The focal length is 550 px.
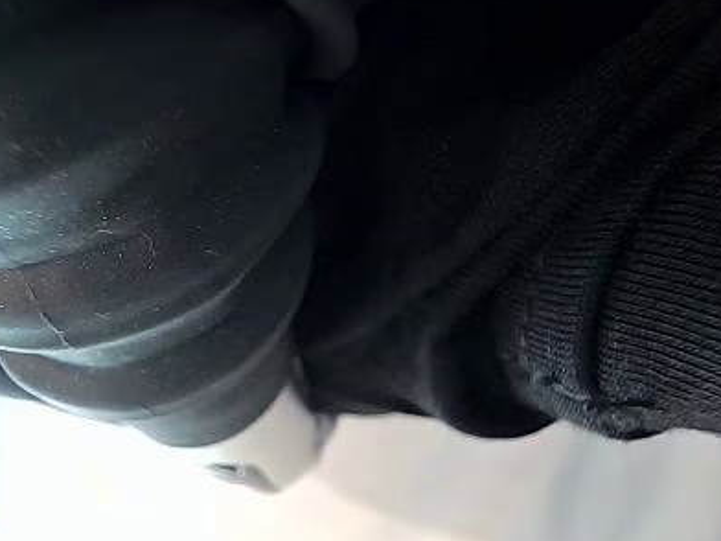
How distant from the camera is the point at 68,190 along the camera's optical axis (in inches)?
1.95

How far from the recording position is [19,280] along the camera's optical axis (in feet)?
0.187

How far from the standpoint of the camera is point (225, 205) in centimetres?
5.8

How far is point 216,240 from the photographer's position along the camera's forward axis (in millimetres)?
58

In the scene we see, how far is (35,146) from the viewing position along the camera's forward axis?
4.7 centimetres

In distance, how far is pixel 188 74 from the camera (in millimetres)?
52

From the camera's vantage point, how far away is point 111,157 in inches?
1.99

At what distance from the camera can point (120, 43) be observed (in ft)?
0.164

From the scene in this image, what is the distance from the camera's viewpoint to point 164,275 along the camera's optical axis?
0.058m

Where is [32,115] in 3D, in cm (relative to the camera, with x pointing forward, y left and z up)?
(4.7, 2.8, 1.3)
